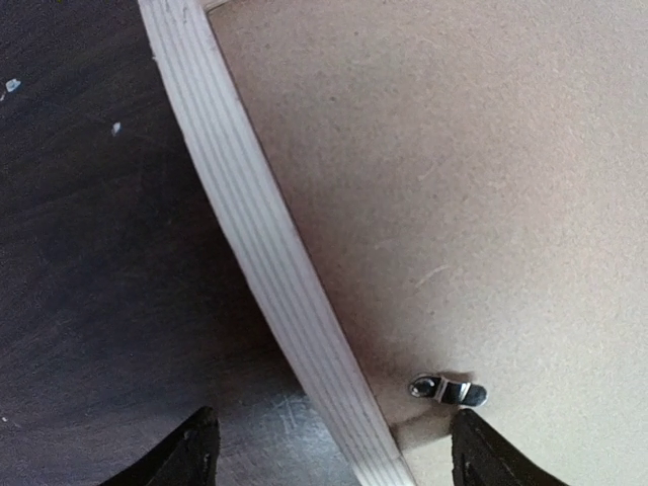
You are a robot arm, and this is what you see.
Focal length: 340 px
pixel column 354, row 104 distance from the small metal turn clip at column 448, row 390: 8.1 cm
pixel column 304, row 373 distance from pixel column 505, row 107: 8.5 cm
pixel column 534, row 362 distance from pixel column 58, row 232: 15.6 cm
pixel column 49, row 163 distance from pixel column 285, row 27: 8.3 cm
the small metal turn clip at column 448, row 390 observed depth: 9.0 cm
